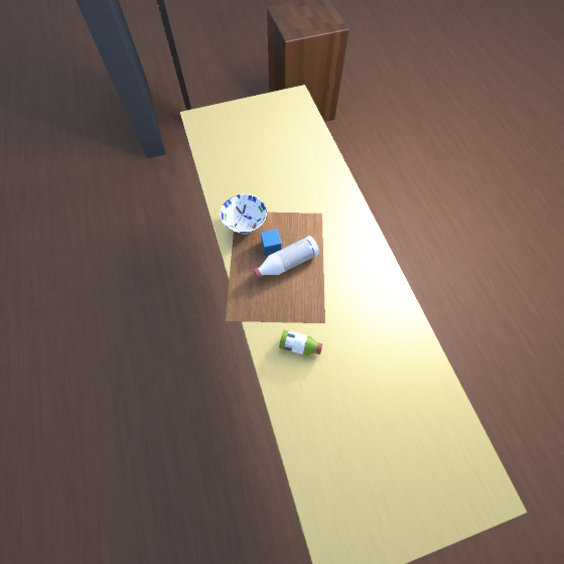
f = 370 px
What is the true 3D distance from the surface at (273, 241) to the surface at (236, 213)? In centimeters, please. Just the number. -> 18.0
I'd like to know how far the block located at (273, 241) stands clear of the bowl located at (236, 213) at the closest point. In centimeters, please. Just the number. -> 1.6
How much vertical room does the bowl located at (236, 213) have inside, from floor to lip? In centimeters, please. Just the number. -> 6.3
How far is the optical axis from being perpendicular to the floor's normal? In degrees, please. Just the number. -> 65
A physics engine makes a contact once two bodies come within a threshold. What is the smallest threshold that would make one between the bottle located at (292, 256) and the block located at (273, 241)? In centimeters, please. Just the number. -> 1.0
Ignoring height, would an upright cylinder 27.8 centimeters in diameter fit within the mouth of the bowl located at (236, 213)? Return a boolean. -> false
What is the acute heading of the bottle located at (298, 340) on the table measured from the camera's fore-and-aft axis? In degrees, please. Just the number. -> 76
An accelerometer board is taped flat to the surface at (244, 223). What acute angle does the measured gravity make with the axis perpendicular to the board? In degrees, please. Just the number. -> 0
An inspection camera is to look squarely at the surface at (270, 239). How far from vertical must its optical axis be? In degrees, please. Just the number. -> 0
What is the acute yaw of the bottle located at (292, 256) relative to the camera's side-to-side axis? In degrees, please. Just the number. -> 30
